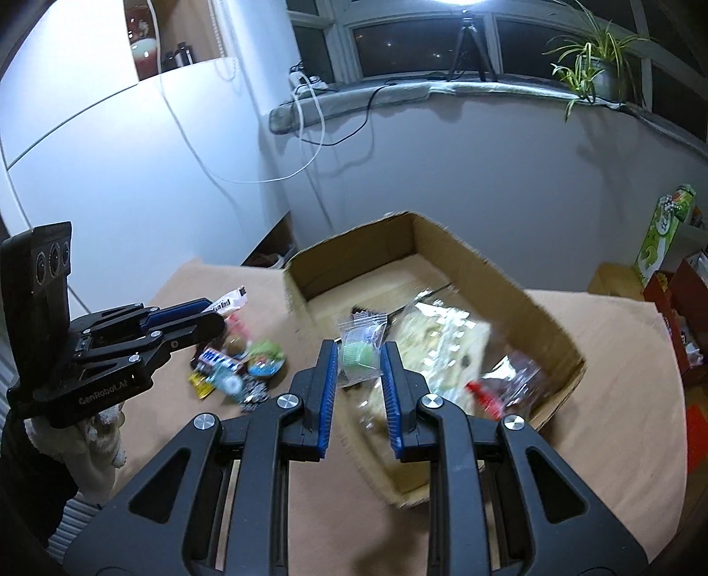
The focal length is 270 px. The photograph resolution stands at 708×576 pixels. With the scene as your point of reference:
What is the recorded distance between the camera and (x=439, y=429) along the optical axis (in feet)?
0.217

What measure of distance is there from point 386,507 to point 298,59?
3.622ft

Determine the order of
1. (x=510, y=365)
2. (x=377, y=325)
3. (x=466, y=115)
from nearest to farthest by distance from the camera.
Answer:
(x=377, y=325) < (x=510, y=365) < (x=466, y=115)

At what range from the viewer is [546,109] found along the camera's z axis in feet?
1.253

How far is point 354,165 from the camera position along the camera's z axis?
0.654 metres

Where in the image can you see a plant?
(589,75)

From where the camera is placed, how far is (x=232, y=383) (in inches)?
9.40

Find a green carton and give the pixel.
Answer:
(664, 235)

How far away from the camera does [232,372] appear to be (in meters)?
0.247

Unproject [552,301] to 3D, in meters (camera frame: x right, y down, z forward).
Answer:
(0.221, 0.024, 0.248)

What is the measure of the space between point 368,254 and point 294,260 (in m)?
0.090

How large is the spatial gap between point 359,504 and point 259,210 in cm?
70.8

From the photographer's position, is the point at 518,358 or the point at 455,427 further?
the point at 518,358

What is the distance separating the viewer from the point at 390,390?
0.086 meters

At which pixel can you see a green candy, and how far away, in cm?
(361,350), 12.1 cm

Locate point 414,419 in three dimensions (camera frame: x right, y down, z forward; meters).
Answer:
(0.018, 0.042, 0.073)

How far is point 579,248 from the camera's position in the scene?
0.551 m

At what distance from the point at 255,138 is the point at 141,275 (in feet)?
1.512

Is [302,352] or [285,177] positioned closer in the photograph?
[302,352]

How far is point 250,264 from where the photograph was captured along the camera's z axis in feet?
2.767
